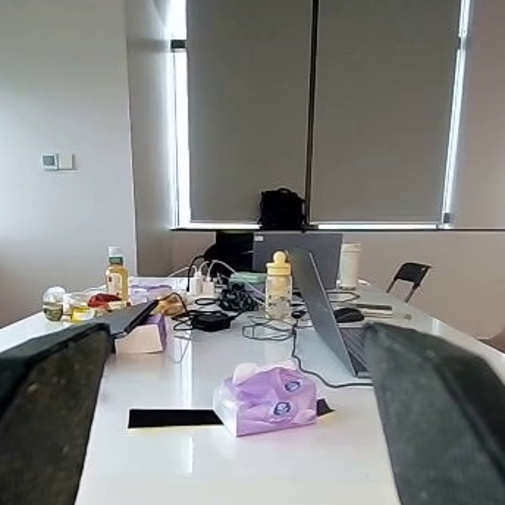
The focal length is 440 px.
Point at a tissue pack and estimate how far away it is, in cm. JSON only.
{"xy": [269, 398], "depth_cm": 57.1}
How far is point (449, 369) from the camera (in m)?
0.071
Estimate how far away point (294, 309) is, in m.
1.303
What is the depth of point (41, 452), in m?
0.072
